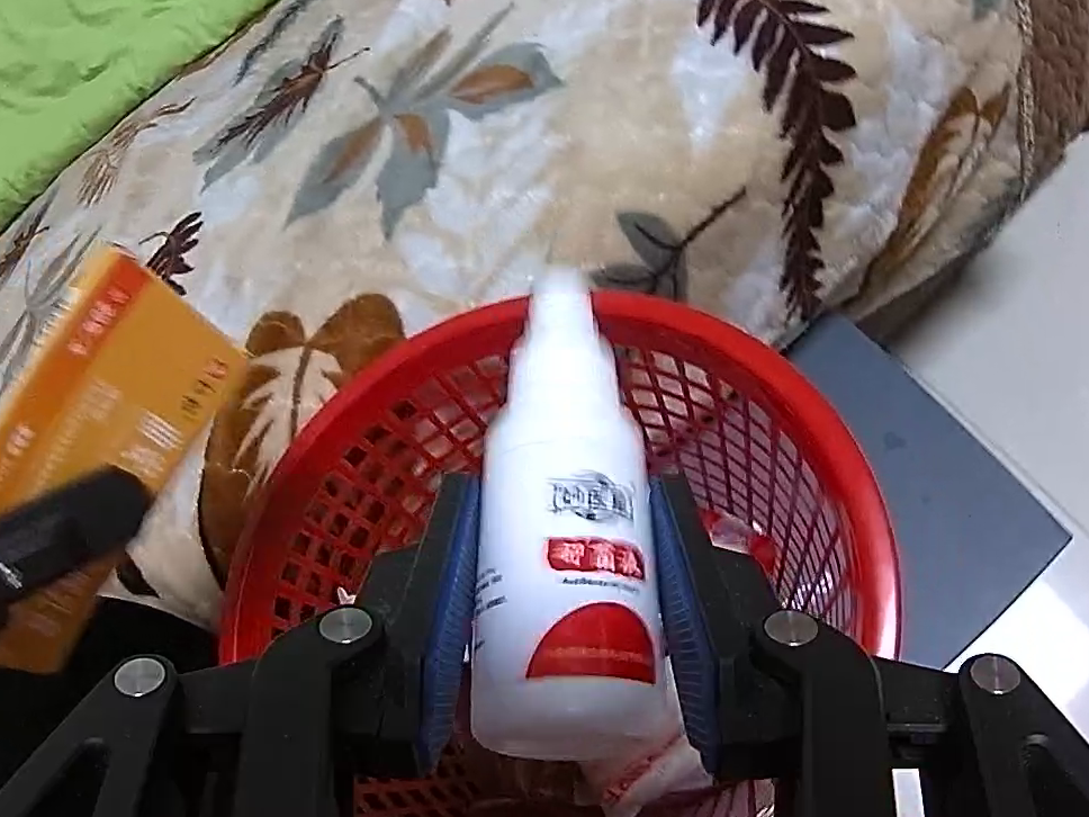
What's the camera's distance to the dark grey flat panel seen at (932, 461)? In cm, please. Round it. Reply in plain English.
From the viewpoint of this photo, the dark grey flat panel seen at (932, 461) is 32 centimetres away.
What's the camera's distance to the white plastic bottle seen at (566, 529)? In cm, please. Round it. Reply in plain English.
From the viewpoint of this photo, the white plastic bottle seen at (566, 529) is 10 centimetres away.
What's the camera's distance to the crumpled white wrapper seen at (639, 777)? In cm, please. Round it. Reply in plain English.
From the viewpoint of this photo, the crumpled white wrapper seen at (639, 777) is 22 centimetres away.
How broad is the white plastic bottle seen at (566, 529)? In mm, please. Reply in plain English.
The span of the white plastic bottle seen at (566, 529) from edge to edge is 28 millimetres.
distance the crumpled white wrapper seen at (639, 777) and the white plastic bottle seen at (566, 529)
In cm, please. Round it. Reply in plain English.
A straight line from the crumpled white wrapper seen at (639, 777) to the white plastic bottle seen at (566, 529) would be 19 centimetres long.
